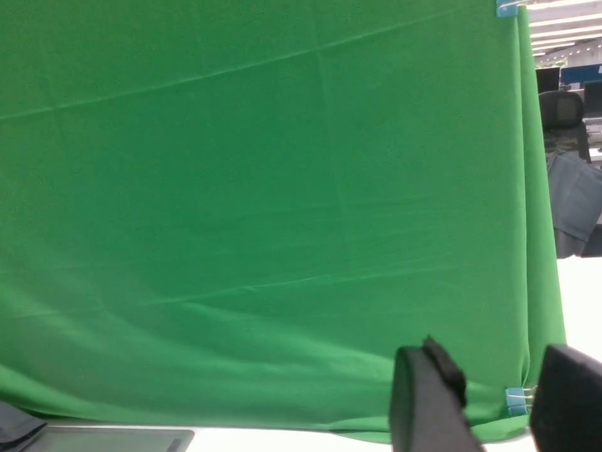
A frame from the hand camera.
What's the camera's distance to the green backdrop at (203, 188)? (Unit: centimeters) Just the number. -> 65.7
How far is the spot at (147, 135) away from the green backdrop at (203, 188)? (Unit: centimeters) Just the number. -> 8.8
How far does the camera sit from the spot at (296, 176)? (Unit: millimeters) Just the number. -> 630
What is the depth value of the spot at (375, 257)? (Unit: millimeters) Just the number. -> 637
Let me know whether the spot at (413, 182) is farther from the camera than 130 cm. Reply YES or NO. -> NO
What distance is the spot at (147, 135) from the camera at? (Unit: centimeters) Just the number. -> 65.5
